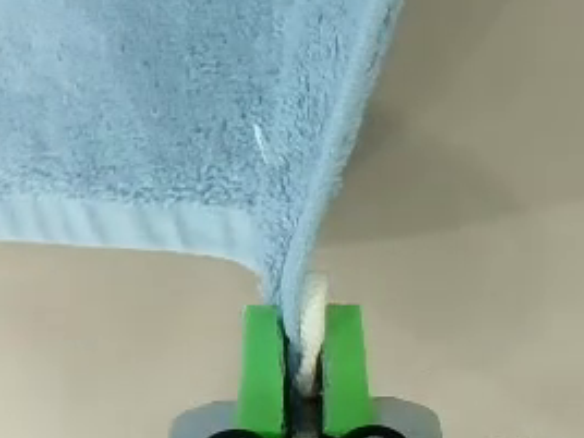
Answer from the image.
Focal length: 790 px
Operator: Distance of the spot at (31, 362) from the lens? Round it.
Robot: Depth: 30 centimetres.
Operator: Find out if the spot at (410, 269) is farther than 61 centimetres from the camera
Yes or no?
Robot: no
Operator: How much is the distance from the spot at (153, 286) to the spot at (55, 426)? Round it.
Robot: roughly 9 centimetres
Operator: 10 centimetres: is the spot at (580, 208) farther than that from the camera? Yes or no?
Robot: yes
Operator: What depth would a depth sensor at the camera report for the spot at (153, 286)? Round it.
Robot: Roughly 28 centimetres from the viewpoint.
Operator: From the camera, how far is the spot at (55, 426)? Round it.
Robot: The spot at (55, 426) sits about 32 centimetres away.
